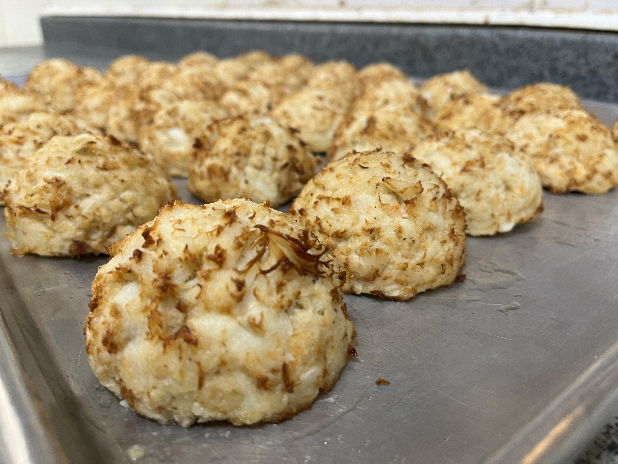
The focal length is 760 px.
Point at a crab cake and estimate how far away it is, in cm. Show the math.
Pixel: (217, 317)
Opposite edges: (86, 319), (345, 314)
Apparent size = √((345 - 86)² + (319 - 314)²) = 259 px
True size ≈ 5.8 cm
Distance = focal length × true size / apparent size = 760 × 5.8 / 259 = 17.0 cm
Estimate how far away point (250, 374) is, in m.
0.167
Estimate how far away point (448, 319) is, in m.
0.208
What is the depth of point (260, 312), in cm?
16.7
